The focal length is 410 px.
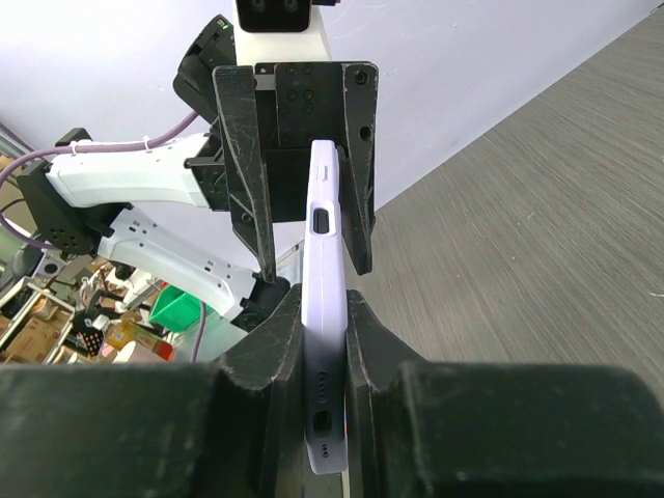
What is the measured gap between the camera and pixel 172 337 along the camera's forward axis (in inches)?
41.54

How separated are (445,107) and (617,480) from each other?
788 mm

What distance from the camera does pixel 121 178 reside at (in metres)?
0.405

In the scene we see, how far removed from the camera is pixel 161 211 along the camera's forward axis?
0.835 meters

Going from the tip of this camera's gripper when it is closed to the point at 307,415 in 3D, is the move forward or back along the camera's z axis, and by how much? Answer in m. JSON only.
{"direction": "back", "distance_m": 0.044}

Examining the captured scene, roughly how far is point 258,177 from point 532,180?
1.536 feet

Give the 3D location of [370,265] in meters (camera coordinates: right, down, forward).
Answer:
(0.019, 0.009, 0.213)

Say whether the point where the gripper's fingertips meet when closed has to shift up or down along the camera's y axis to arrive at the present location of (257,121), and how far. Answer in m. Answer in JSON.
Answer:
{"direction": "up", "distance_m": 0.088}

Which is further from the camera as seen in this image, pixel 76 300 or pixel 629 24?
pixel 76 300

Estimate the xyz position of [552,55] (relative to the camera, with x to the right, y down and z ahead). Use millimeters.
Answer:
(379, -334, 696)

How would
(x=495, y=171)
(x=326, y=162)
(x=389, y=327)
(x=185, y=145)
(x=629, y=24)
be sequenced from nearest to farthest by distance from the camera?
(x=326, y=162) → (x=185, y=145) → (x=389, y=327) → (x=495, y=171) → (x=629, y=24)

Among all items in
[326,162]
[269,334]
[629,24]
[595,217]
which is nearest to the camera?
[269,334]

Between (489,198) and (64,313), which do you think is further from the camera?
(64,313)

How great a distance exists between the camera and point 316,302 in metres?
0.105

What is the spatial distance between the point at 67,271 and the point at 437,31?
2.701 feet

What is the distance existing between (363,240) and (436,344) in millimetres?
325

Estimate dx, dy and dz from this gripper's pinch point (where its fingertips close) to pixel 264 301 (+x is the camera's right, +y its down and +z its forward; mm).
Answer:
(-93, 54, 409)

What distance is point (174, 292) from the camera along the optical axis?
41.68 inches

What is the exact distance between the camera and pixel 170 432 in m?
0.031

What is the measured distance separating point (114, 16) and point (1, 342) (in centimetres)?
375.4

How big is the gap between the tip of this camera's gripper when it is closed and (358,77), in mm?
145

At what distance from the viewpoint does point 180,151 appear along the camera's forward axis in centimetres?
39.0

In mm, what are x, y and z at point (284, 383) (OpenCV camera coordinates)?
(-8, 22, 68)

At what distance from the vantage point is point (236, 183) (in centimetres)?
24.9

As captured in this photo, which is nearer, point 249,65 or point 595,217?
point 249,65

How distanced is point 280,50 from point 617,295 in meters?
0.374

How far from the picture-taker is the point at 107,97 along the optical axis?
700 mm
